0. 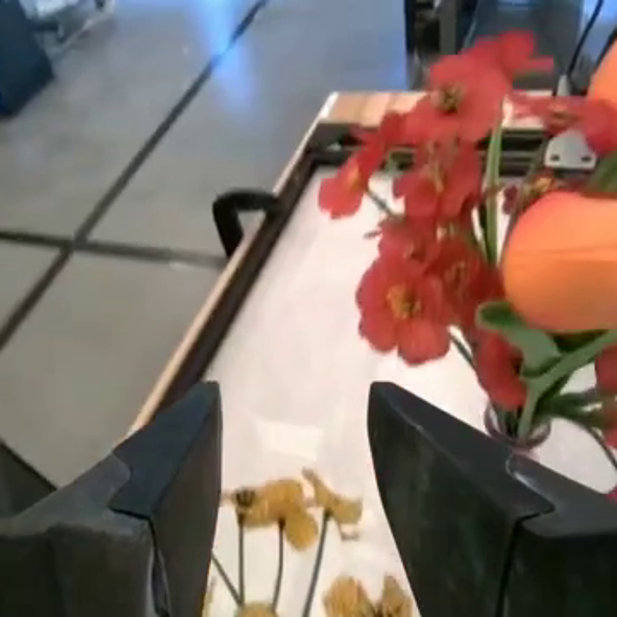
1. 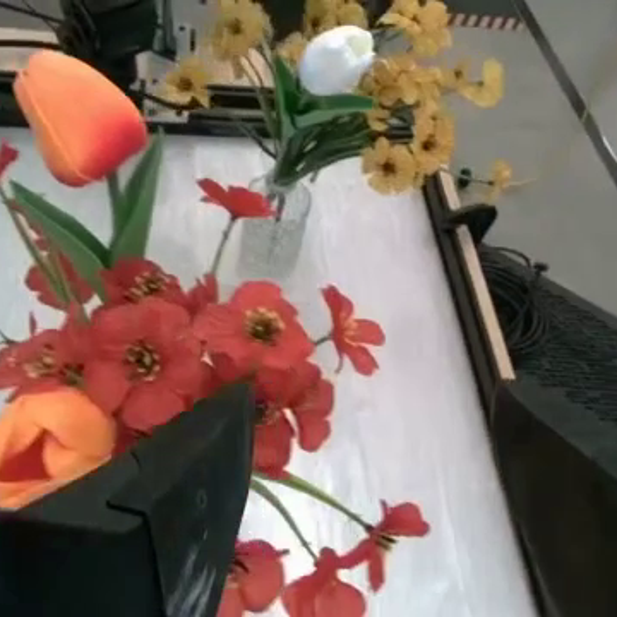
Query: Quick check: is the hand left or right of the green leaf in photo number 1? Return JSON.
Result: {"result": "right"}
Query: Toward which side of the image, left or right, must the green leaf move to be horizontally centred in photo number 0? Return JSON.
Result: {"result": "left"}
